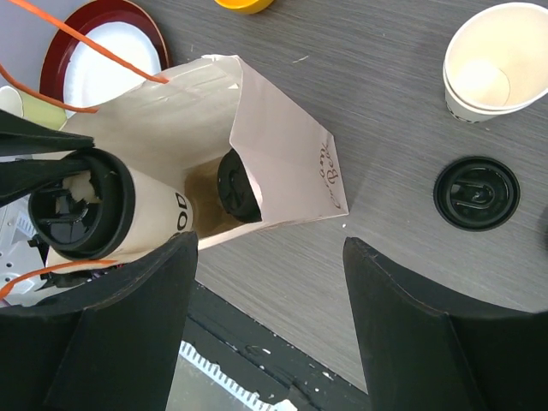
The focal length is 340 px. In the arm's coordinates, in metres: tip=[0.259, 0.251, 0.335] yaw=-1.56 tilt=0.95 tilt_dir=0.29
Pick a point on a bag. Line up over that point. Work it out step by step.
Bag: at (172, 128)
Spot straight below the gripper: (361, 224)
Gap right in the image ≈ -0.162 m
Gap up in the image ≈ 0.101 m
Image right, in the arm's axes = (cos(yaw), sin(yaw)) = (cos(-1.56), sin(-1.56)) = (0.011, -1.000)
Image up, in the arm's axes = (-sin(yaw), cos(yaw)) = (1.000, 0.011)
Move = gap right × image right + gap up × image up = -0.162 × (0.011, -1.000) + 0.101 × (1.000, 0.011) = (0.099, 0.163) m
New position = tip + move = (0.259, 0.251) + (0.099, 0.163) = (0.358, 0.414) m
Distance to move = √(0.099² + 0.163²) = 0.191 m
Lined up before moving (within 0.02 m)? 0.191 ≥ 0.02, so no
